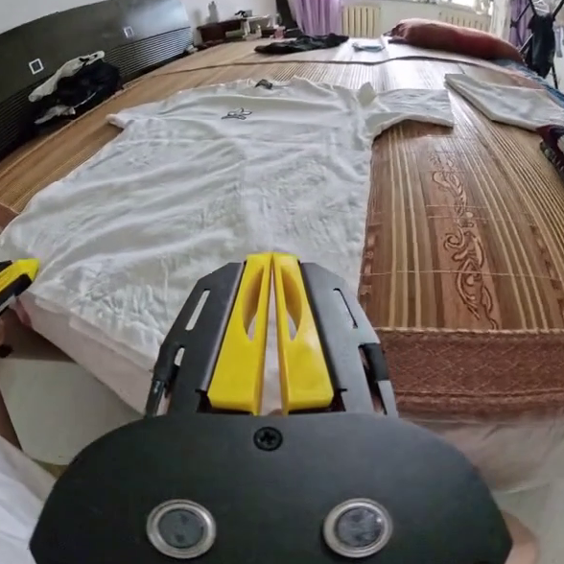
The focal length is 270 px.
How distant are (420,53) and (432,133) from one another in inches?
36.39

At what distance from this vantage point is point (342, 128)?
1.715ft

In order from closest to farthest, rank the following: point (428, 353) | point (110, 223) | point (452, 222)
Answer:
point (428, 353) → point (452, 222) → point (110, 223)

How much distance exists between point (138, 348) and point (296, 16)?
17.018ft

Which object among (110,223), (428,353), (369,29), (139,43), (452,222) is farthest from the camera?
(369,29)

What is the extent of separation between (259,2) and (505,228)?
462.0cm

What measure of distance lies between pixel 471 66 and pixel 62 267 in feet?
4.830

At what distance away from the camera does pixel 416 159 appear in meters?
0.402

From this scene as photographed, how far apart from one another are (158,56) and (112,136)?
169.9 centimetres

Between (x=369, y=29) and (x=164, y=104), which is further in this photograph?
(x=369, y=29)

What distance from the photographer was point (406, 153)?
0.418 metres

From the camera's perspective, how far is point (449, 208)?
1.043 ft

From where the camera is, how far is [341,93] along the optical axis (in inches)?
25.47

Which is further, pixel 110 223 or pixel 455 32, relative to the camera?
pixel 455 32

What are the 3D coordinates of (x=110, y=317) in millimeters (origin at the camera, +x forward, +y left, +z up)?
(317, 223, -55)

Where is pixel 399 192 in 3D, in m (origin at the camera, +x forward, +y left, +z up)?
(0.365, -0.177, 0.127)

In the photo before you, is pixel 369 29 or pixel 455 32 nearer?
pixel 455 32

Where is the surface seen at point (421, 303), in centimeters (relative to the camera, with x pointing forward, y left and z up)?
(25.9, -14.2, -2.6)

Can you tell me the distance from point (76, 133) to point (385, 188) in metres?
1.095

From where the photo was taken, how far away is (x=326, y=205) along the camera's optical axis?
0.378 metres

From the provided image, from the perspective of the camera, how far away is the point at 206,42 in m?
1.932

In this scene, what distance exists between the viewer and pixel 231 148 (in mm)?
505

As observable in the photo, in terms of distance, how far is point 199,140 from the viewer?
1.819ft
